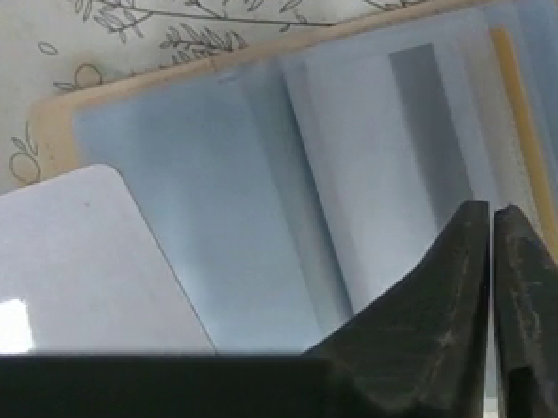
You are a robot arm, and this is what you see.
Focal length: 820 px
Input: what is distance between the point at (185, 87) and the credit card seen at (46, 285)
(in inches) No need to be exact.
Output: about 3 in
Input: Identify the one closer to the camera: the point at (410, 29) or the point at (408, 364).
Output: the point at (408, 364)
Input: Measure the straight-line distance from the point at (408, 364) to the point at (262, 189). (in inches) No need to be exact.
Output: about 6 in
